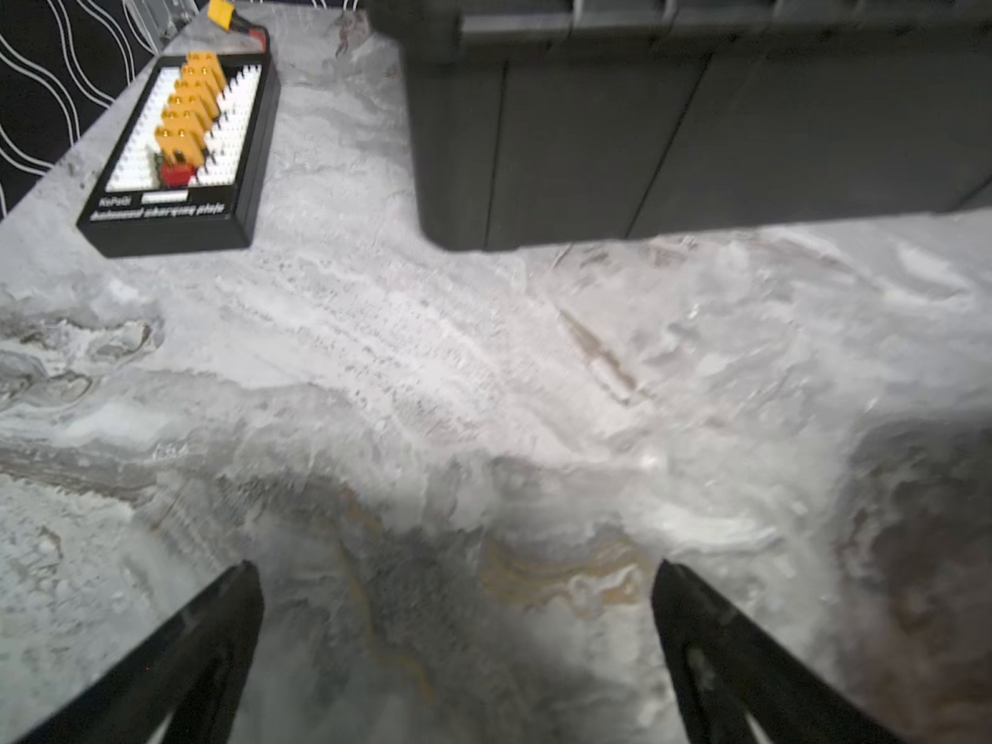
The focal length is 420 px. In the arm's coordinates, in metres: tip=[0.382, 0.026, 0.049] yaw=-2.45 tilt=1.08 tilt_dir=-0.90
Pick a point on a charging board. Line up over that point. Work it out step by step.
Charging board: pixel (181, 149)
Spot straight below the gripper: (453, 609)
Offset right in the image ~ -0.134 m
Offset up in the image ~ 0.178 m
Image right, in the arm's axes = (cos(yaw), sin(yaw)) = (cos(-2.45), sin(-2.45)) = (-0.770, -0.638)
Image up, in the arm's axes = (-sin(yaw), cos(yaw)) = (0.638, -0.770)
Move = offset right * image right + offset up * image up = -0.134 * (-0.770, -0.638) + 0.178 * (0.638, -0.770) = (0.217, -0.052) m
New position = tip + move = (0.382, 0.026) + (0.217, -0.052) = (0.599, -0.026) m
Distance to move = sqrt(0.217**2 + (-0.052)**2) = 0.223 m
Already lined up (within 0.02 m)? 0.223 >= 0.02, so no
